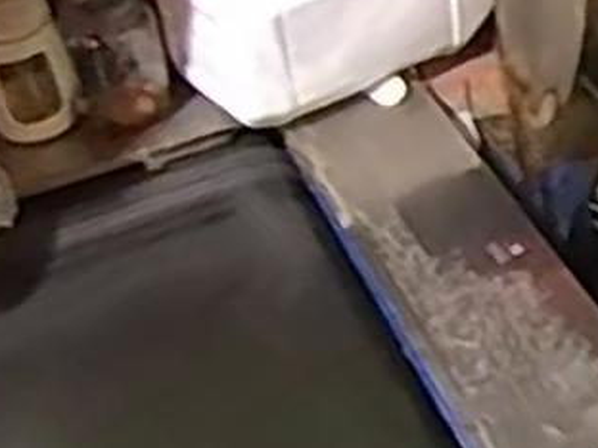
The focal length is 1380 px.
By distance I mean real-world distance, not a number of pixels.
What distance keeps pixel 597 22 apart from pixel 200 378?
409 millimetres

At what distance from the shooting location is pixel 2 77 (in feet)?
3.865

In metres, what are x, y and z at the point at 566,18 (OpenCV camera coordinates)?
(0.223, -0.172, 1.132)

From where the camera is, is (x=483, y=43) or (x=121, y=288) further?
(x=483, y=43)

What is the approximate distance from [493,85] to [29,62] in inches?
15.89

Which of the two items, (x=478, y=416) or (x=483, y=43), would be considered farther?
(x=483, y=43)

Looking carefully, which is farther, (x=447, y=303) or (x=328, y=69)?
(x=328, y=69)

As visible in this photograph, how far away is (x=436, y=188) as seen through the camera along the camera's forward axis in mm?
1210

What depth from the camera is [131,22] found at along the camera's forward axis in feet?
3.766

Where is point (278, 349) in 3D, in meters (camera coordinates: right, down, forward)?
(-0.014, 0.089, 0.984)

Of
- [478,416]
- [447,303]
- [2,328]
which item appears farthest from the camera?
[2,328]

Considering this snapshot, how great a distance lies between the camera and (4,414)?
101.8 cm

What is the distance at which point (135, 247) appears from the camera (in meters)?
1.097

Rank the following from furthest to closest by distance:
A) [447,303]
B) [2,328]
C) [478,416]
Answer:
1. [2,328]
2. [447,303]
3. [478,416]

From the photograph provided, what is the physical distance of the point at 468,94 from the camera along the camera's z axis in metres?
1.226

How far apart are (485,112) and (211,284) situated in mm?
335

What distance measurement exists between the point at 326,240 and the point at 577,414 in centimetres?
28.1

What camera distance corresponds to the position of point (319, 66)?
113.0cm

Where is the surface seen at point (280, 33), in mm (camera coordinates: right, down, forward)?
(-14, -152, 1104)

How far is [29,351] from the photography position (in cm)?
104.3

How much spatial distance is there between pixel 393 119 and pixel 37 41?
12.05 inches

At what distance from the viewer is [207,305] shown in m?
1.020

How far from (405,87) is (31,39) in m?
0.315
